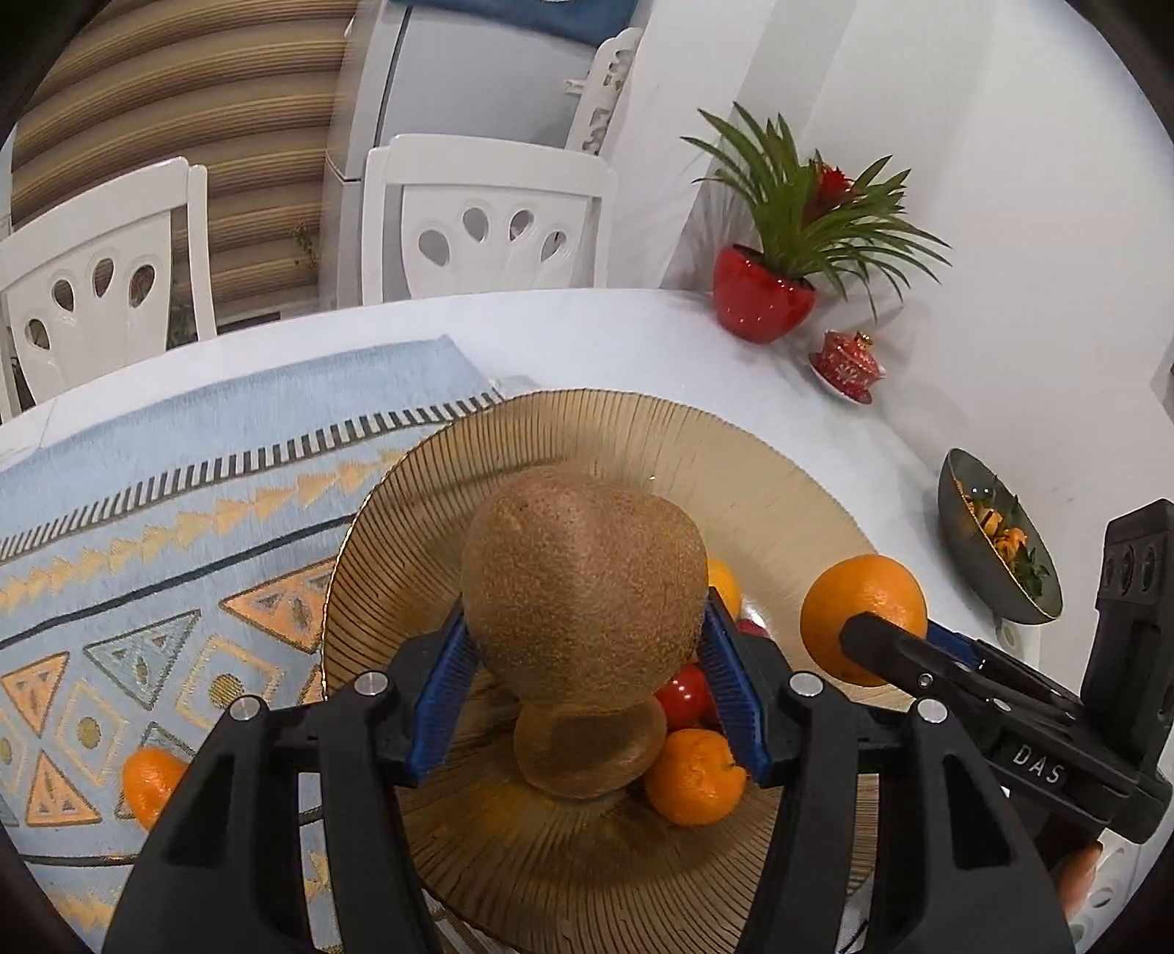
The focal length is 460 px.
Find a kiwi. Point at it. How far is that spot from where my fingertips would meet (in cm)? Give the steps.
Where the fingertips would meet: pixel (587, 602), depth ≈ 13.1 cm
Kiwi: pixel (585, 588), depth ≈ 8.2 cm
Ahead = object depth − fingertip depth = 8.2 − 13.1 = -4.9 cm
Right of the fingertips ≈ 0.0 cm
Down from the fingertips ≈ -1.6 cm
Distance = √(ahead² + right² + down²) = √((-4.9)² + 0.0² + (-1.6)²) = 5.2 cm
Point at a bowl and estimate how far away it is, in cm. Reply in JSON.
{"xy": [968, 544], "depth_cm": 35.4}
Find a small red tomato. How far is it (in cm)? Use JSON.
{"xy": [682, 700], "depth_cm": 18.1}
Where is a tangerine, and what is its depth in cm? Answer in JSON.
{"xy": [695, 783], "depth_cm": 14.8}
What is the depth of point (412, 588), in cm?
17.9
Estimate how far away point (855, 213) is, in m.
0.418
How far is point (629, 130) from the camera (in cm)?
57.9
